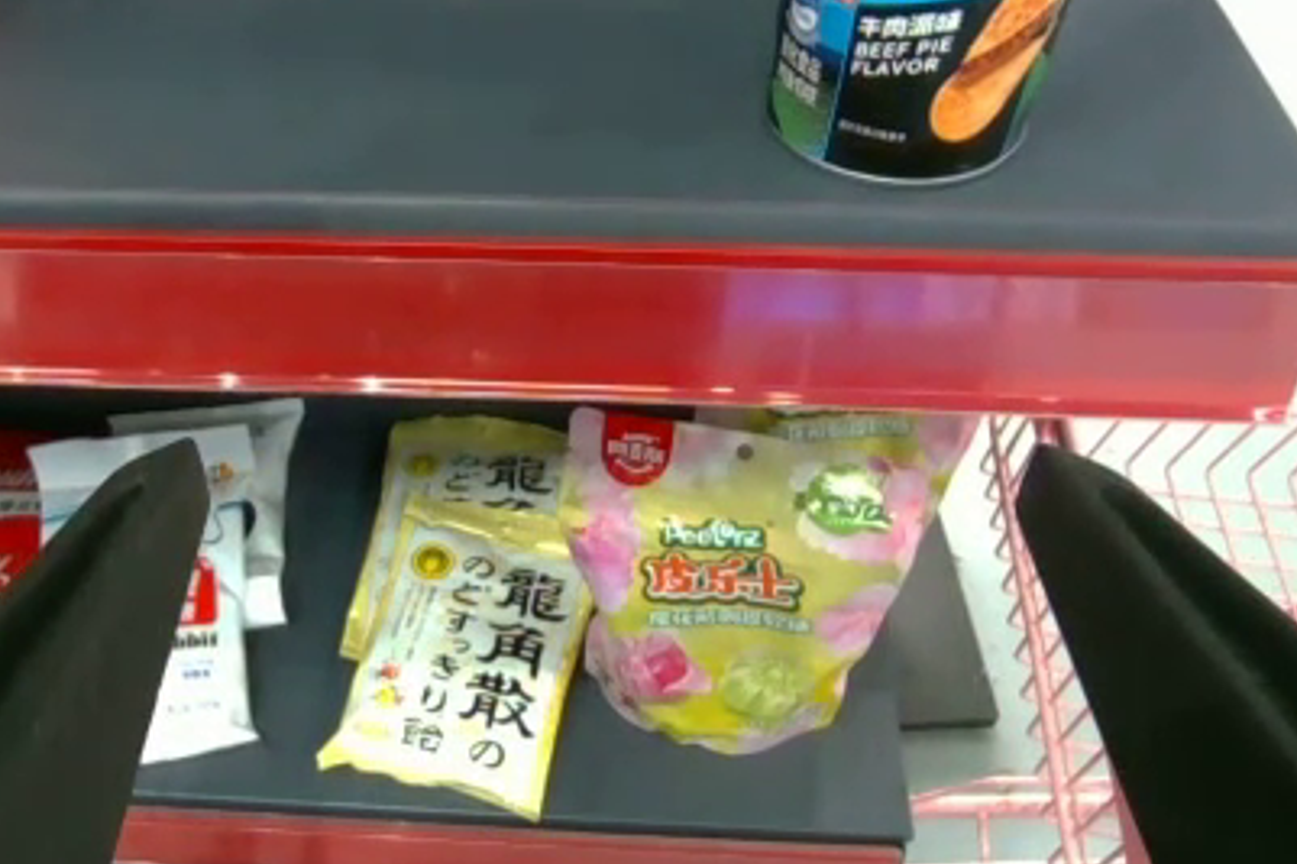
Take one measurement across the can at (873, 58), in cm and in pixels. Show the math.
True size ≈ 6.1 cm
Endpoints: (777, 58), (1046, 58)
Size in pixels = 1046 − 777 = 269 px
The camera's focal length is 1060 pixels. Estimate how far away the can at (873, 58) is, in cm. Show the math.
Distance = focal length × true size / size in pixels = 1060 × 6.1 / 269 = 24.0 cm
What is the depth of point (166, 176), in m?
0.269
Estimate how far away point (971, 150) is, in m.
0.256
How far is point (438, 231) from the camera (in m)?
0.257
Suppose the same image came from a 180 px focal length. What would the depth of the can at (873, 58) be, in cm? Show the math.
Distance = focal length × true size / size in pixels = 180 × 6.1 / 269 = 4.1 cm
